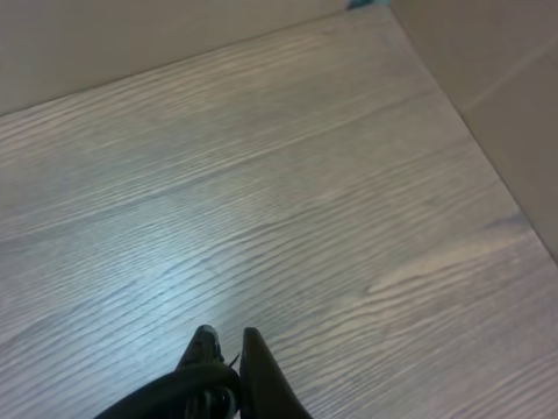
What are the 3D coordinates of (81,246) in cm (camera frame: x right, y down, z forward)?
(-22.6, 4.2, 41.0)

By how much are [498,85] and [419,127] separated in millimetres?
104

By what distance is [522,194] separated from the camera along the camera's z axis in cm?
54.5

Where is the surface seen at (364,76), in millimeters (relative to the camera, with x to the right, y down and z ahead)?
(123, -195, 564)

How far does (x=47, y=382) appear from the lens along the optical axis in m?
0.365

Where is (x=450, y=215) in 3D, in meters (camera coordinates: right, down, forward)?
(0.226, 0.008, 0.525)

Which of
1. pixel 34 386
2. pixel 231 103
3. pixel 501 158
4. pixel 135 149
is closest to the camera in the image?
pixel 34 386

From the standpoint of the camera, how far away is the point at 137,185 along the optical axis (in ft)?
1.459

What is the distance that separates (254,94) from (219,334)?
31.5 centimetres

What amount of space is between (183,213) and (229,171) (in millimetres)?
80

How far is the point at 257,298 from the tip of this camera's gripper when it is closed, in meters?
0.350

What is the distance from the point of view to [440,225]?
51.8cm

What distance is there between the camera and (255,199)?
1.549ft

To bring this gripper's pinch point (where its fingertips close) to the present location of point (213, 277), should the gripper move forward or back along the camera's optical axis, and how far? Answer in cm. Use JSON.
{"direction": "forward", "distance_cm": 33.9}

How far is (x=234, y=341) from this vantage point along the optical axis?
0.418 metres

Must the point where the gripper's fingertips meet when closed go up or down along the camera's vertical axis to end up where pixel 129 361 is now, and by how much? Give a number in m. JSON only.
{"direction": "down", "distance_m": 0.128}

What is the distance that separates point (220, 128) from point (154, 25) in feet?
0.478

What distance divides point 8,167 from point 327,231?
0.395m

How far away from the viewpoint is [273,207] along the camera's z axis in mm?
474

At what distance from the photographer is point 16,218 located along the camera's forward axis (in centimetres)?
40.2

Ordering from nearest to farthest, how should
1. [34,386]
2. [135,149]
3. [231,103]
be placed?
[34,386] < [135,149] < [231,103]

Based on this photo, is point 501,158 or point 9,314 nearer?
point 9,314

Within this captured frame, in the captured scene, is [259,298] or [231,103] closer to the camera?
[259,298]

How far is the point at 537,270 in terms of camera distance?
1.737 ft

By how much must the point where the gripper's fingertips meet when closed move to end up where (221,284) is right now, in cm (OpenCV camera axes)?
(-5.7, 5.2, 33.9)

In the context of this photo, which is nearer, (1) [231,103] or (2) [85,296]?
(2) [85,296]

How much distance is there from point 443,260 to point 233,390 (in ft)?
1.579
